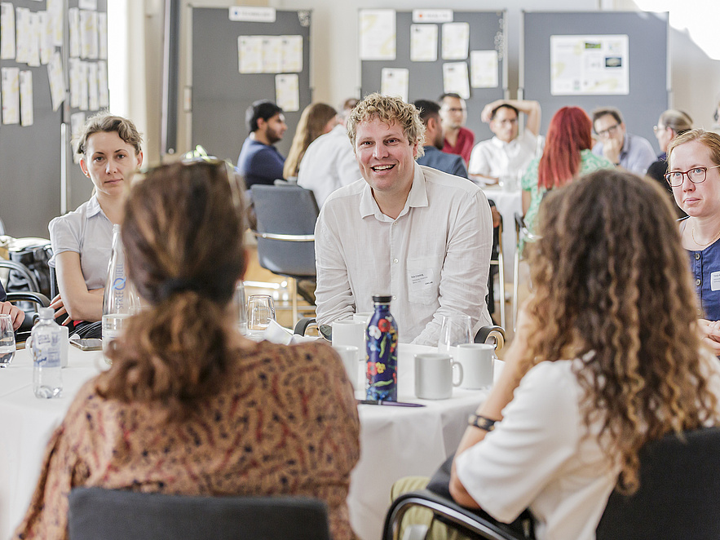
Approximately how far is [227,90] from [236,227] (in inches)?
280

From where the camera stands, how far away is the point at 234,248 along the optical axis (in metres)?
1.06

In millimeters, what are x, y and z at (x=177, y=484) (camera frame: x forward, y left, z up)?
(1053, 249, -291)

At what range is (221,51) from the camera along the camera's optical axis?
781cm

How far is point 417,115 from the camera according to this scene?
8.75ft

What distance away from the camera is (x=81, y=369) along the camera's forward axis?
1.81 meters

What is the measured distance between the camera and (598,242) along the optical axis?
3.81 ft

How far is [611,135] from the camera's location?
6.25 metres

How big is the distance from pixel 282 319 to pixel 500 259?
1665 mm

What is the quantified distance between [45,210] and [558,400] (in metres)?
5.32

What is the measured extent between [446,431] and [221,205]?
731mm

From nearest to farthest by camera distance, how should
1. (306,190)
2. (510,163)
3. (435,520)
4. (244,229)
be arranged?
(244,229), (435,520), (306,190), (510,163)

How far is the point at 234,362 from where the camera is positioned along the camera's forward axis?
106cm

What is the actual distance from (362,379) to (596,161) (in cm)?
328

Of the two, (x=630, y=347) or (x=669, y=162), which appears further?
(x=669, y=162)

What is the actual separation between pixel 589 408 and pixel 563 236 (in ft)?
0.85

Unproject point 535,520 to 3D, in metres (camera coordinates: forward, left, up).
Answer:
(1.28, -0.29, -0.41)

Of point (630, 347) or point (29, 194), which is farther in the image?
point (29, 194)

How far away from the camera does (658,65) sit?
767 centimetres

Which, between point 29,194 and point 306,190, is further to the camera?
point 29,194

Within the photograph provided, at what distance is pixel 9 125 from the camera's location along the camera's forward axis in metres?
5.12

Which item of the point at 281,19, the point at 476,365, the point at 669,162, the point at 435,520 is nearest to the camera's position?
the point at 435,520

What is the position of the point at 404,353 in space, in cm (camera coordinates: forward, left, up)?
(200, -11, -22)
